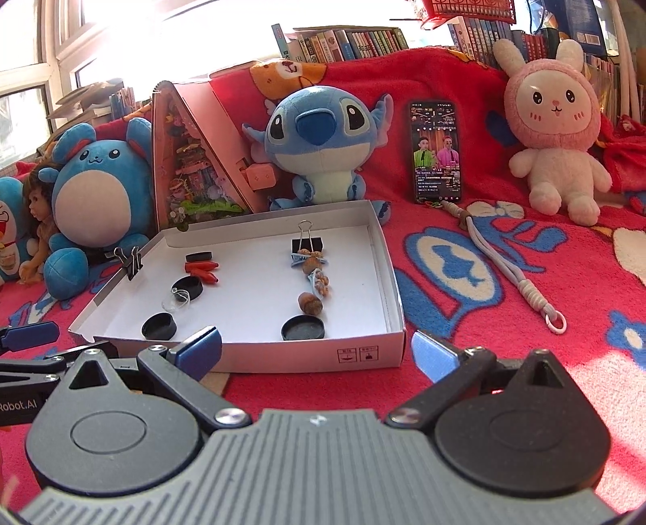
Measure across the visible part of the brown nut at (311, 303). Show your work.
Physical size ≈ 2.1 cm
Endpoints: (298, 300), (322, 307)
Apparent size = √((322 - 298)² + (307 - 300)²) = 25 px
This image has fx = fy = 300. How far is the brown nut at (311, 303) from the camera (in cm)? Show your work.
Distance from the camera = focal length × physical size / apparent size = 300 × 2.1 / 25 = 25.2 cm
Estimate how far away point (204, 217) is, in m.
0.407
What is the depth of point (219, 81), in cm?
41.6
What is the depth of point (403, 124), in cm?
41.7
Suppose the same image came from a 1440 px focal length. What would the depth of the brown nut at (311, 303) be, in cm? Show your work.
Distance from the camera = focal length × physical size / apparent size = 1440 × 2.1 / 25 = 121.0 cm
